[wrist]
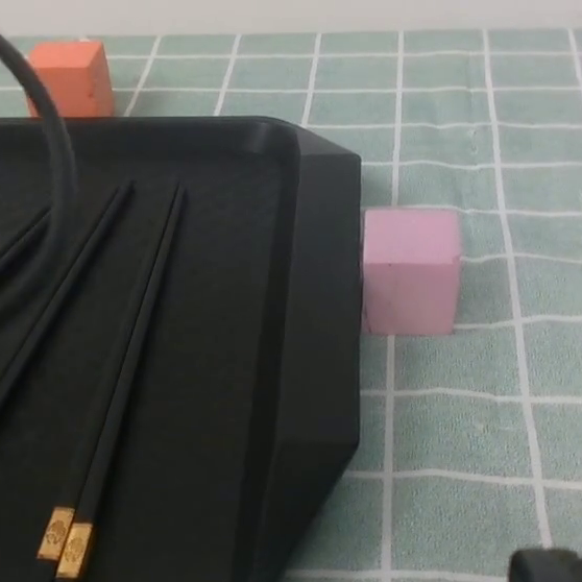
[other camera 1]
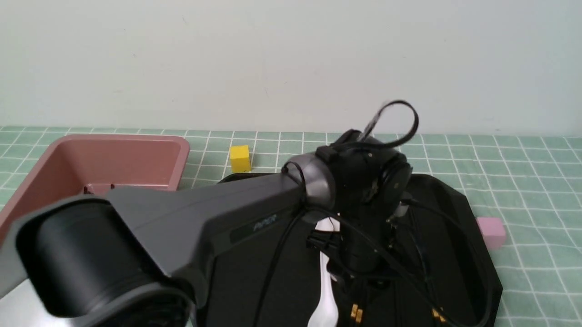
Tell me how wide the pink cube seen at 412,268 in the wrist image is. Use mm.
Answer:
The pink cube seen at 412,268 in the wrist image is approximately 36 millimeters in width.
